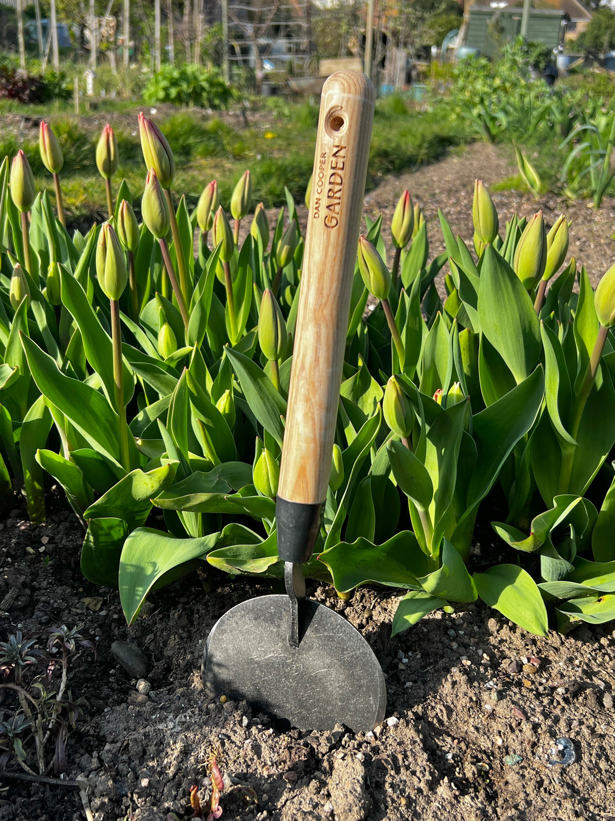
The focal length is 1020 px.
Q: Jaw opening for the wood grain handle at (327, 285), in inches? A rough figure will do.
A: 1 inch.
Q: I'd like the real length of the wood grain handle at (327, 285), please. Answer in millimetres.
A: 237 millimetres.
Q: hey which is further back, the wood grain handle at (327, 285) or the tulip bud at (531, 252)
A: The tulip bud.
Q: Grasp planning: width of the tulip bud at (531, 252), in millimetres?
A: 22 millimetres.
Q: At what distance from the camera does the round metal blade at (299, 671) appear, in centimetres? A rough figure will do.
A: 65 centimetres.
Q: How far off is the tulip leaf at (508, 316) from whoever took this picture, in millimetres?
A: 712 millimetres.
